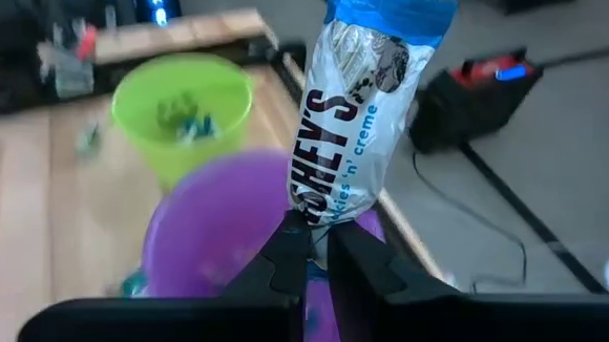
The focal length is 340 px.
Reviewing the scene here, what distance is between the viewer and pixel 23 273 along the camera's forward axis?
0.34 m

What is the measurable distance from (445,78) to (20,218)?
4.790ft

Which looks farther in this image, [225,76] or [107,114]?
[107,114]

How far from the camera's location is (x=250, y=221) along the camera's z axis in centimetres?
35.3

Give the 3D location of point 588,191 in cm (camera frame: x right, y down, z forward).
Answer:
(133.4, 9.7, 164.4)

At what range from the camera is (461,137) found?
167.1cm

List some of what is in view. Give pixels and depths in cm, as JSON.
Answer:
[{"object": "blue-and-white candy", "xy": [360, 109], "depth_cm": 8.4}]

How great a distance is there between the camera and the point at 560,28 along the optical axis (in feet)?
8.69

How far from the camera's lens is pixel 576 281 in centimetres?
134.4

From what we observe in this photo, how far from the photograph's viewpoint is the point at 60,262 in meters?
0.35

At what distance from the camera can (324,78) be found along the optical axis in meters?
0.08

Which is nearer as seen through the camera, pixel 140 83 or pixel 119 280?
pixel 119 280

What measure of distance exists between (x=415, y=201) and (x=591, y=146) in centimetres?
112.4

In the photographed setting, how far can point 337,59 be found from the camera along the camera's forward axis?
0.08 meters

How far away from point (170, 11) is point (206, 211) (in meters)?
2.03

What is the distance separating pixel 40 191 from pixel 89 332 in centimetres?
47.7

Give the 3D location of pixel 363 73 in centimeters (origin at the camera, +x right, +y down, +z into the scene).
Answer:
(1.4, -2.3, 8.2)
